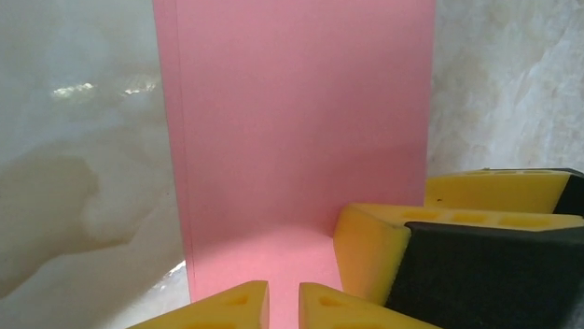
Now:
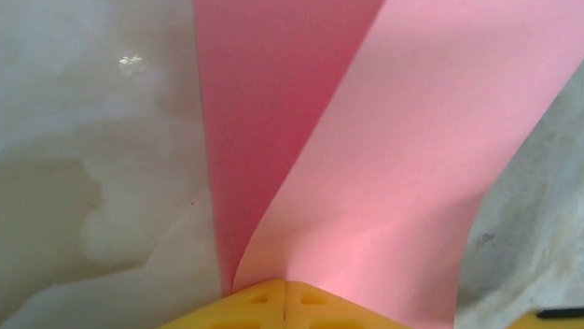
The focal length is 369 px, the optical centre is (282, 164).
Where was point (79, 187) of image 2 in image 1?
[83, 178]
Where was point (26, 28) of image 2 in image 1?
[50, 63]
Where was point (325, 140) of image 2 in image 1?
[271, 145]
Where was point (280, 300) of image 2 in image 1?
moved
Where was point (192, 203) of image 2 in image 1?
[167, 193]
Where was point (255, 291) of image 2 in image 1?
moved
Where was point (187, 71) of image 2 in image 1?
[163, 93]
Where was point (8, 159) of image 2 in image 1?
[33, 156]
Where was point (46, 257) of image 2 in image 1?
[56, 232]
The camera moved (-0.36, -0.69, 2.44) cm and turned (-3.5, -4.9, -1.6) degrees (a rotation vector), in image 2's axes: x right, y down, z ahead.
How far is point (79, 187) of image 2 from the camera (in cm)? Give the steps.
Same point in image 1: (83, 178)
Lens distortion: small
Corrected for the turn = (83, 178) rotated by (3.5, 4.9, 1.6) degrees = (122, 150)
Shift in x = 122 − 79 = 43 px
Pixels from centre = 122 − 282 = -160 px
Depth = (focal length × move right − pixels from centre × move ahead) / shift = (369 × (-0.36) − (-160) × 2.44) / 43 = (-132.84 − (-390.4)) / 43 = 257.56 / 43 = 6.0 cm
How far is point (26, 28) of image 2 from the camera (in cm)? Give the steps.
Same point in image 1: (50, 63)
Lens distortion: small
Corrected for the turn = (50, 63) rotated by (3.5, 4.9, 1.6) degrees = (91, 38)
Shift in x = 91 − 26 = 65 px
Pixels from centre = 91 − 282 = -191 px
Depth = (focal length × move right − pixels from centre × move ahead) / shift = (369 × (-0.36) − (-191) × 2.44) / 65 = (-132.84 − (-466.04)) / 65 = 333.2 / 65 = 5.1 cm
